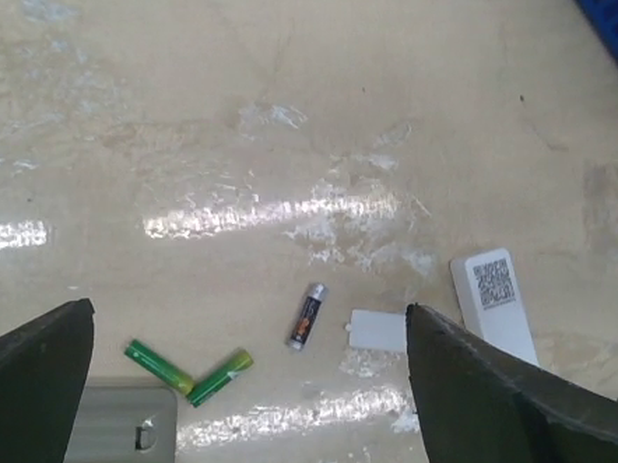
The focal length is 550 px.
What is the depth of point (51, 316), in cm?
13.0
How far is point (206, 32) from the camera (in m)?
0.344
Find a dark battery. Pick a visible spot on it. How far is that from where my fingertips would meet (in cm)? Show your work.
Where the fingertips would meet: pixel (247, 318), depth ≈ 14.8 cm
Dark battery: pixel (316, 294), depth ≈ 33.4 cm
Ahead = object depth − fingertip depth = 33.4 − 14.8 = 18.6 cm
Right of the fingertips ≈ 3.2 cm
Down from the fingertips ≈ 1.6 cm
Total distance = √(ahead² + right² + down²) = √(18.6² + 3.2² + 1.6²) = 18.9 cm
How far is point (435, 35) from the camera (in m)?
0.387
